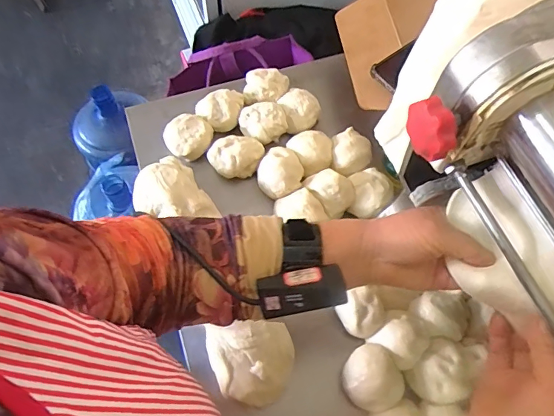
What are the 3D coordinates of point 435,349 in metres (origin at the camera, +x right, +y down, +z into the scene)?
(0.181, 0.162, 0.517)

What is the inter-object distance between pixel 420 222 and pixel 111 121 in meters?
1.036

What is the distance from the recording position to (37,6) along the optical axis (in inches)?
68.87

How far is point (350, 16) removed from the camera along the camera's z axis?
707 millimetres

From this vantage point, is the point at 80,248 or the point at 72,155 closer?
the point at 80,248

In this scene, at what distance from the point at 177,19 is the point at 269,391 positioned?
162.4 centimetres

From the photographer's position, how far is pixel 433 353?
0.513 meters

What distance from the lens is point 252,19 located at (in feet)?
3.783

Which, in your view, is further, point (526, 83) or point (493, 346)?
point (493, 346)

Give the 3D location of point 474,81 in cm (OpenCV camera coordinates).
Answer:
(13.6, -8.7, 31.3)

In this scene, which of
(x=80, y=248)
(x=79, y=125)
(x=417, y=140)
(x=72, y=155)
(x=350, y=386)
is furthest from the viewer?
(x=72, y=155)

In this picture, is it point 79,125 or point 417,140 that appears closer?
point 417,140

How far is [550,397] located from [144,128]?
0.645 meters

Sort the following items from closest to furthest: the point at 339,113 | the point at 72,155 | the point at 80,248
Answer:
1. the point at 80,248
2. the point at 339,113
3. the point at 72,155

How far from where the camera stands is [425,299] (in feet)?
1.790

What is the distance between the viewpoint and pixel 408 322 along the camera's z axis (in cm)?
52.4

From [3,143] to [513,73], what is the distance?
1774 mm

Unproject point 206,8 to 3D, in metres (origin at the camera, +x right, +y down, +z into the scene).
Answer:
(-0.217, -0.616, 1.376)

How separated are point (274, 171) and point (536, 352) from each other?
0.375m

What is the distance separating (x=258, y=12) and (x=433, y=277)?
0.998 m

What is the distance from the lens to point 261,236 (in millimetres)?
385

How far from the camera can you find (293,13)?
3.809ft

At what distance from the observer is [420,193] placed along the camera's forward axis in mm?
454
